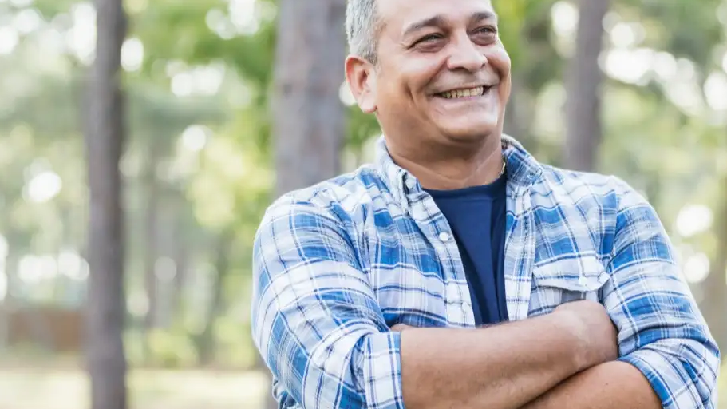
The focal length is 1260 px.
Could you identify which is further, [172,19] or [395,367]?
[172,19]

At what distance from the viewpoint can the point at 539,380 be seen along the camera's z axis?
2.38 metres

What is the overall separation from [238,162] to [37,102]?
1048 inches

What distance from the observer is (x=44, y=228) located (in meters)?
68.0

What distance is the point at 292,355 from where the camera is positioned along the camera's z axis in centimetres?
245

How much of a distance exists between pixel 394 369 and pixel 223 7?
1097cm

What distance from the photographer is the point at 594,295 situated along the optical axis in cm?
261

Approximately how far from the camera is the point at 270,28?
496 inches

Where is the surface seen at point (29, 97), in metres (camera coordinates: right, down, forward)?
(-11.27, -3.63, 42.45)

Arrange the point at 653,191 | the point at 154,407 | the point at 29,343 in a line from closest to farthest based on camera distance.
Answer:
1. the point at 154,407
2. the point at 653,191
3. the point at 29,343

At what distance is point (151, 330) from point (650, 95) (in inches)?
877

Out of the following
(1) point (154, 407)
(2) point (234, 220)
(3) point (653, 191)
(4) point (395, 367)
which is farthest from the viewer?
(3) point (653, 191)

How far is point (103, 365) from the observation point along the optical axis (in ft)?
51.8

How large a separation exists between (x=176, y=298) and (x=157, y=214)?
4.85 metres

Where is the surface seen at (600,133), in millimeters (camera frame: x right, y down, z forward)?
(2485, -749, 13280)

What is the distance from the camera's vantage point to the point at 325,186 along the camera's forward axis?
2.68 meters

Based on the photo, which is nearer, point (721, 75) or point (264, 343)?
point (264, 343)

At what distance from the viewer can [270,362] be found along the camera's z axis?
2.54m

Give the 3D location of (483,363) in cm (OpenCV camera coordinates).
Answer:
(22, 29, 233)

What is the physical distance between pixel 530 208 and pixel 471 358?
0.45 meters

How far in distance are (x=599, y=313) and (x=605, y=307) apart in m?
0.08

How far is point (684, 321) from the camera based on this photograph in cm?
263

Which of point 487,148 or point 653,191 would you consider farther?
point 653,191
